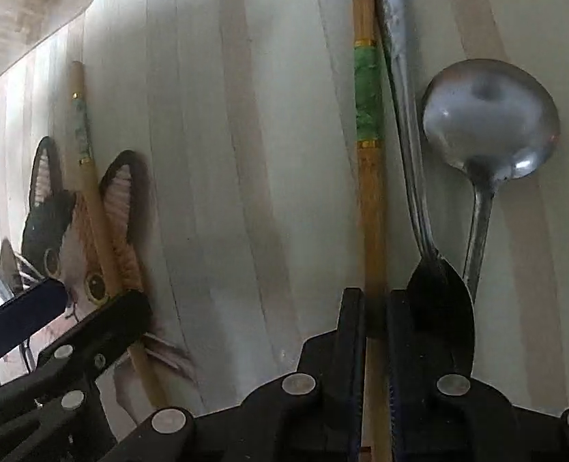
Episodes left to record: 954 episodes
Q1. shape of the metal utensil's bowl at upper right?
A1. Round and shallow

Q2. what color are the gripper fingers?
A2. The gripper fingers are black.

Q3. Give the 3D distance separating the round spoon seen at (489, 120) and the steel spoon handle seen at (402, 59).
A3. 3.4 centimetres

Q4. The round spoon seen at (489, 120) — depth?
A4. 10.6 centimetres

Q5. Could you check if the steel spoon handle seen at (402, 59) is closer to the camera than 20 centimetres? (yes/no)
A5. Yes

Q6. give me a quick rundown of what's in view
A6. A black gripper reaches in from the bottom over a pale striped surface with a cartoon animal print on the left. Two thin wooden sticks, possibly chopsticks, lie on it, one at the left and one near the gripper fingers. Two metal utensils are on the right.

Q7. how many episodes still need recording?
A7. There are 954 episodes left to record.

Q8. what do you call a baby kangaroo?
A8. A joey

